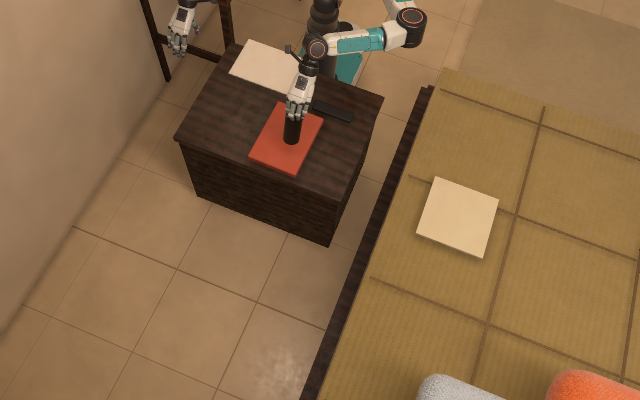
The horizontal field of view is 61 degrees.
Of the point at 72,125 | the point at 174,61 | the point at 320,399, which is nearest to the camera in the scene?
the point at 320,399

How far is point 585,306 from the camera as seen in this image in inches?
77.52

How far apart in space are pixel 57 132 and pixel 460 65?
2.113 m

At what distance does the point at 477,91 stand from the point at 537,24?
48.87 inches

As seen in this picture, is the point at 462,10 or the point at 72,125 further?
the point at 462,10

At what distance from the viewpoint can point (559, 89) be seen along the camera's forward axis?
3056mm

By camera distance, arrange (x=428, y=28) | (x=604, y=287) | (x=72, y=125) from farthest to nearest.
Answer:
1. (x=428, y=28)
2. (x=72, y=125)
3. (x=604, y=287)

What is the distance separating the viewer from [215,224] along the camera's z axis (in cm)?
261.6

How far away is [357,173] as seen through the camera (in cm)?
255.4

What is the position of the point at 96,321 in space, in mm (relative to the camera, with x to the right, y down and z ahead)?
(-980, 533, 2393)

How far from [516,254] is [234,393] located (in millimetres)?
1282

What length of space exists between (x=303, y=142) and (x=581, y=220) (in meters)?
1.118

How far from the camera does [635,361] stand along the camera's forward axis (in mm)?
1896

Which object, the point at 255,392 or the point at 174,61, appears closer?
the point at 255,392

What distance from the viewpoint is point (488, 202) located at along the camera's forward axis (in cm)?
209.5

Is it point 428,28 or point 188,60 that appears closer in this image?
point 188,60

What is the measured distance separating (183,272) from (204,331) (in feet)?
0.961

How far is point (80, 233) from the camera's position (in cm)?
255.7

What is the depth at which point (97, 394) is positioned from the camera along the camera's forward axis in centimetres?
226.9

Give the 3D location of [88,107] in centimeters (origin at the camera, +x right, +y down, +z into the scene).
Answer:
(-99.4, -39.7, 234.2)

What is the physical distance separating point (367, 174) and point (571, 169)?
0.963 meters

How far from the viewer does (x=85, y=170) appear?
8.216ft

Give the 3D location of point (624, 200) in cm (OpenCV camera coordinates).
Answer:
(120.7, 0.2, 216.2)
